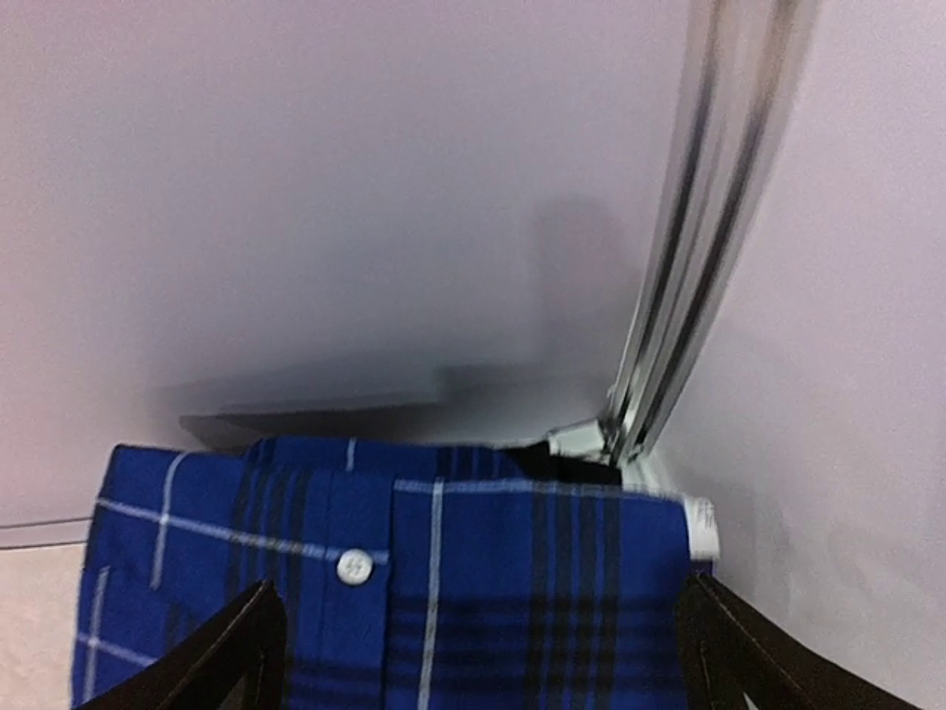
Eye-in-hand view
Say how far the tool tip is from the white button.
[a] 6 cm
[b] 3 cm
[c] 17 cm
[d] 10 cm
[d] 10 cm
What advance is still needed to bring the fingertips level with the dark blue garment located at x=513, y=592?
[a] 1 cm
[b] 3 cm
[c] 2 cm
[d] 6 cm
[d] 6 cm
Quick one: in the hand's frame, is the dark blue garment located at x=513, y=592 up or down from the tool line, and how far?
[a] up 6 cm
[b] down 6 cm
[b] down 6 cm
